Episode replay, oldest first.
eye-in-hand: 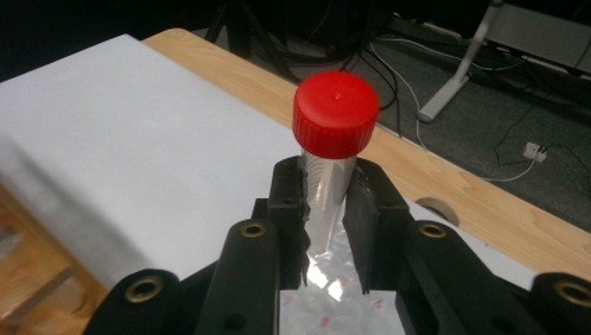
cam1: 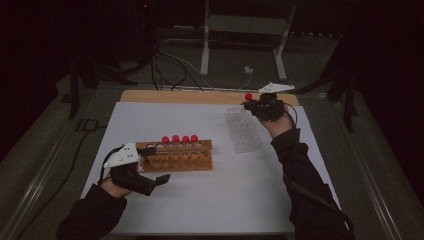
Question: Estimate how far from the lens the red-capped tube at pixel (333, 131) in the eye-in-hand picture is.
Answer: 0.059 m.

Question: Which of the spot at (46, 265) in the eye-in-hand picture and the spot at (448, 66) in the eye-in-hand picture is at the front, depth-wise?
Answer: The spot at (46, 265) in the eye-in-hand picture.

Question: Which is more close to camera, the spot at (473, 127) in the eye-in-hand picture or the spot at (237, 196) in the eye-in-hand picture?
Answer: The spot at (237, 196) in the eye-in-hand picture.

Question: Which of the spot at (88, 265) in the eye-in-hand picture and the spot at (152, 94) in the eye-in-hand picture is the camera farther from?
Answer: The spot at (152, 94) in the eye-in-hand picture.

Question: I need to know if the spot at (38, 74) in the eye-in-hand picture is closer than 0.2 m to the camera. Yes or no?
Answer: No.

